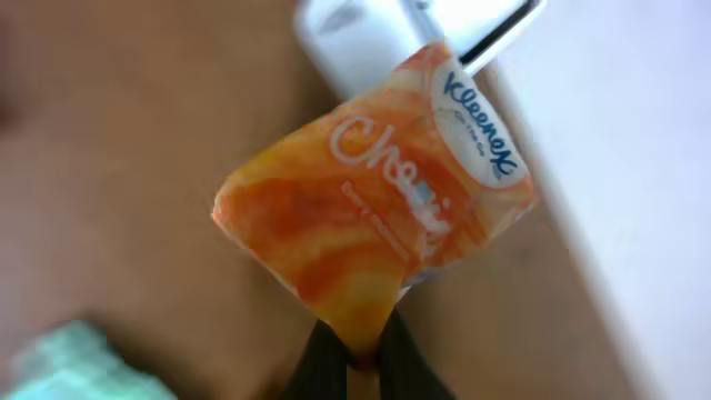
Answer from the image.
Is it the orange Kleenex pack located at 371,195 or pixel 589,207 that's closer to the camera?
orange Kleenex pack located at 371,195
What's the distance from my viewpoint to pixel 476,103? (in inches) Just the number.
3.5
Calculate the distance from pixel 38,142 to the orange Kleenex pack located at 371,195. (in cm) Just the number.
15.4
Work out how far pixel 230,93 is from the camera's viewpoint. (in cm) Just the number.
19.6
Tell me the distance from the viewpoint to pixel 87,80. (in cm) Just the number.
15.9
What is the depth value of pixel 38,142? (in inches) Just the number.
5.9
